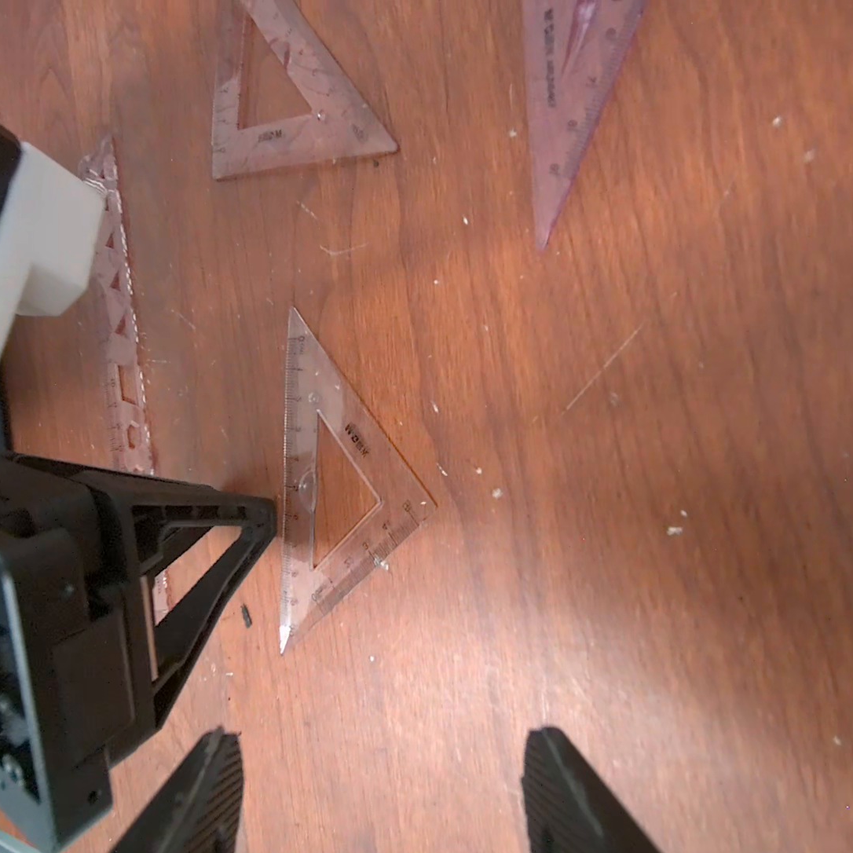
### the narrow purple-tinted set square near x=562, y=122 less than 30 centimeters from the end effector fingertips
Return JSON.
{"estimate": true}

